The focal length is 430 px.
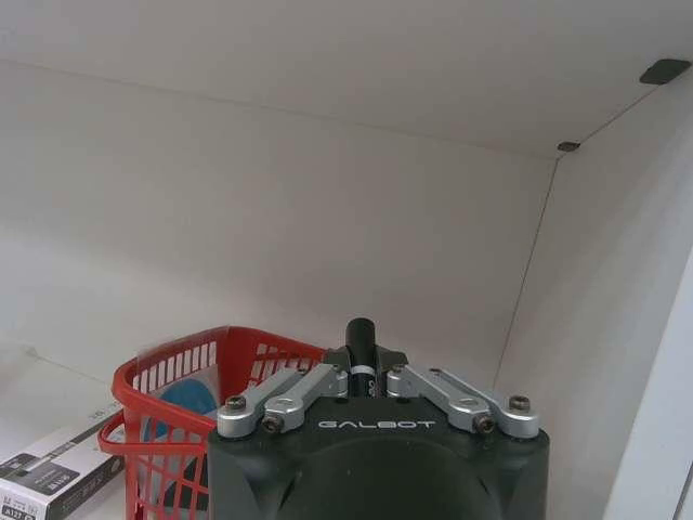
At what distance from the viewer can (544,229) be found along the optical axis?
336 mm

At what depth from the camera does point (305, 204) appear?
0.406 meters

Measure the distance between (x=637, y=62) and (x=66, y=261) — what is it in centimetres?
53.6

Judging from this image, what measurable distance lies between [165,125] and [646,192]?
42.2 cm

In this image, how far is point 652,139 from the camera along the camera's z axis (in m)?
0.178

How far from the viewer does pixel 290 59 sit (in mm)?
256

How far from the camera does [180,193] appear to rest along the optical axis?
0.437m

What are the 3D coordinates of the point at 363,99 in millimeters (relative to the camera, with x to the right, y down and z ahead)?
(15, -118, 304)

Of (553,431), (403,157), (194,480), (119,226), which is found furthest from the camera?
(119,226)

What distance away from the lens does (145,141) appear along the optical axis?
0.443 metres

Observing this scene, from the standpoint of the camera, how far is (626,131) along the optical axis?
210 mm

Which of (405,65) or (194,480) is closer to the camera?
(405,65)

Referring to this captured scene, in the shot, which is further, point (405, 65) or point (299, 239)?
point (299, 239)

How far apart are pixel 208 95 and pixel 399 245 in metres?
0.237

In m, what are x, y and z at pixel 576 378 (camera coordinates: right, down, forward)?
(0.107, 0.053, 0.192)

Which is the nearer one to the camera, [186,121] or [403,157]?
[403,157]

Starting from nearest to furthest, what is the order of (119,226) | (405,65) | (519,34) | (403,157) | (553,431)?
(519,34), (553,431), (405,65), (403,157), (119,226)

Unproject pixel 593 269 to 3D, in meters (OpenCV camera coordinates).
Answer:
(0.124, 0.003, 0.208)

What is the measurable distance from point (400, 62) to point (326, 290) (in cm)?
23.2

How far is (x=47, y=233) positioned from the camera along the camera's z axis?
48.1 centimetres

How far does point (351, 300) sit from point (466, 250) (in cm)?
11.4

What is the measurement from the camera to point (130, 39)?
28.9 cm

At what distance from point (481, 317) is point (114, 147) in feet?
1.360
